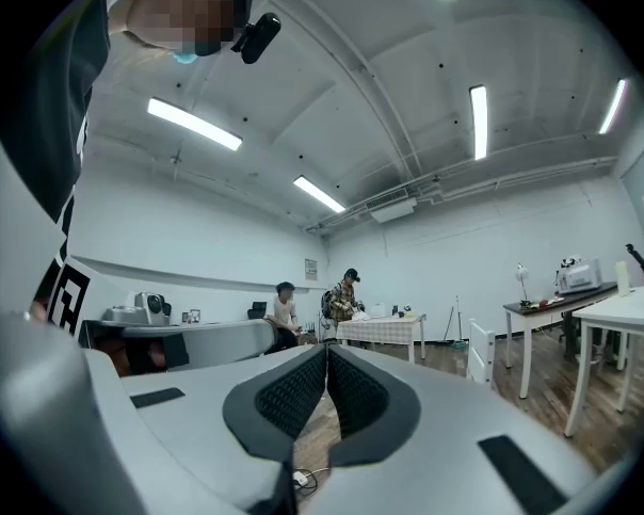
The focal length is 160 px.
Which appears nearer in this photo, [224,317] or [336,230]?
[224,317]

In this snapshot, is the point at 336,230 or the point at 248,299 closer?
the point at 248,299

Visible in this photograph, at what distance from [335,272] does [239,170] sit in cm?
348.1

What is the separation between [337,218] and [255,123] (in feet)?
9.172

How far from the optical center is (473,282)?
2.337m

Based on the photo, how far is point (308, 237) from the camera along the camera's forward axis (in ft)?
14.601

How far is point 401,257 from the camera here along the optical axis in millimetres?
3467

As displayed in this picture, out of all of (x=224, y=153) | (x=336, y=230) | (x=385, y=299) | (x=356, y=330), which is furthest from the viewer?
(x=336, y=230)

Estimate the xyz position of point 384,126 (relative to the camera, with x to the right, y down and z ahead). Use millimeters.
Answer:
(935, -2027, 1980)

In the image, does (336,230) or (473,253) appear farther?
(336,230)

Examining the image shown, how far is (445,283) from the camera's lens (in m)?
2.726

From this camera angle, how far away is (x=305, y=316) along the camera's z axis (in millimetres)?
3844

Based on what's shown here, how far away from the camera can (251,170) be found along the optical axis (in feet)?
8.662

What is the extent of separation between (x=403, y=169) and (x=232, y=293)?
4065mm

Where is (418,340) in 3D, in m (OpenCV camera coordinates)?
(2.039, 1.757, 2.831)

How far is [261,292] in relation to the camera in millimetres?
3125

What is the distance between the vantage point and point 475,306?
87.80 inches

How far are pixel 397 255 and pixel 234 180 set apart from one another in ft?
12.462

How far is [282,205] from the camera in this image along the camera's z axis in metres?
3.467

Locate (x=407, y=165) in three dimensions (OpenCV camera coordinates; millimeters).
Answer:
(1593, -1741, 2566)

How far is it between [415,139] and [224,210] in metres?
3.780

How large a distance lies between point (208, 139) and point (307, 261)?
11.011 feet

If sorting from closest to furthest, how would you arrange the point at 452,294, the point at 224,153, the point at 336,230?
the point at 224,153, the point at 452,294, the point at 336,230
